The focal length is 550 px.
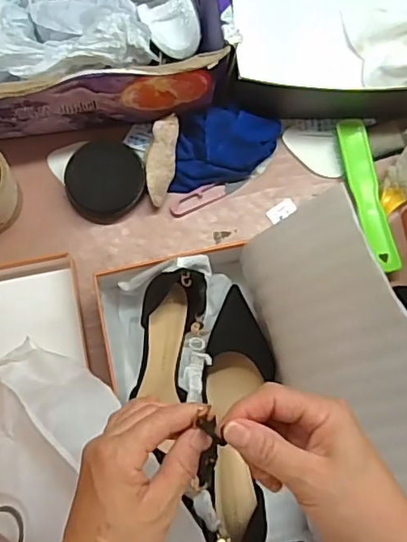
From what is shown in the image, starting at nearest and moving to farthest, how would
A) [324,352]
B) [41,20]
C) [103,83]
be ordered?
1. [324,352]
2. [103,83]
3. [41,20]

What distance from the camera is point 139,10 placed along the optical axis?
2.081 feet

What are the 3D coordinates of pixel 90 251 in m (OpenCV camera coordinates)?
(-0.134, -0.025, 0.647)

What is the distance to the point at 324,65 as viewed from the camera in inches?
26.61

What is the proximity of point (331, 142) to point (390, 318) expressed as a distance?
31.1 cm

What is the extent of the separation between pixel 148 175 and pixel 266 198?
15.0 centimetres

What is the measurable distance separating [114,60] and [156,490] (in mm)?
455

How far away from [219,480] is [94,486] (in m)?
0.241

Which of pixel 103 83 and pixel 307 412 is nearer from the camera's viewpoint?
pixel 307 412

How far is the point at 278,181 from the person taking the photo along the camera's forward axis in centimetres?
68.1

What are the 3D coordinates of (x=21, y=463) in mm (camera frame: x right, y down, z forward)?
(-164, 170, 510)

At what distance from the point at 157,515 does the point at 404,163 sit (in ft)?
1.605

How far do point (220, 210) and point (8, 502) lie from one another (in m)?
0.377

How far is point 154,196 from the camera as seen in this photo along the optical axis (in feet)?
2.094

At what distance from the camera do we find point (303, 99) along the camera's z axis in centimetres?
67.7

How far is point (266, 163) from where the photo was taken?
26.87 inches

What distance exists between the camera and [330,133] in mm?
694

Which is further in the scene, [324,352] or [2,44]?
[2,44]

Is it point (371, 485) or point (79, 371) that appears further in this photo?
point (79, 371)

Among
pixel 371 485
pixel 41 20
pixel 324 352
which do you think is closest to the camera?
pixel 371 485

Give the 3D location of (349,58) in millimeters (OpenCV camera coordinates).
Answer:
(177, -259, 666)

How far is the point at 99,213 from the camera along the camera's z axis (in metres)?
0.648

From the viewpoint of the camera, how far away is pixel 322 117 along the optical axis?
2.268 feet
